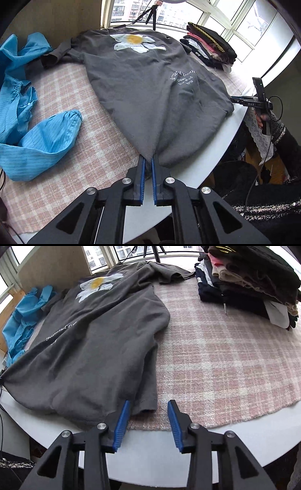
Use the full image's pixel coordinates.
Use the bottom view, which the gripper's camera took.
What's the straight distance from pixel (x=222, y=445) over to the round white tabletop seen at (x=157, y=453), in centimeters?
6.9
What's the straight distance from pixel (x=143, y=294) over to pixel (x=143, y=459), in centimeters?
27.4
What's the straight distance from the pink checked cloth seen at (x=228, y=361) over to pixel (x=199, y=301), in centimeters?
13.8
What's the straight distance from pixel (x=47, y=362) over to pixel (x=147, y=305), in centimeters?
21.2
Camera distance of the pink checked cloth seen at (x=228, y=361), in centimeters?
13.9
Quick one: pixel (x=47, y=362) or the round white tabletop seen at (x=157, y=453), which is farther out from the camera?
pixel (x=47, y=362)
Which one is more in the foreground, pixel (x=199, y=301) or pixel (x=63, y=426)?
pixel (x=63, y=426)
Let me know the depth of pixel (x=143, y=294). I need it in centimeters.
22.2
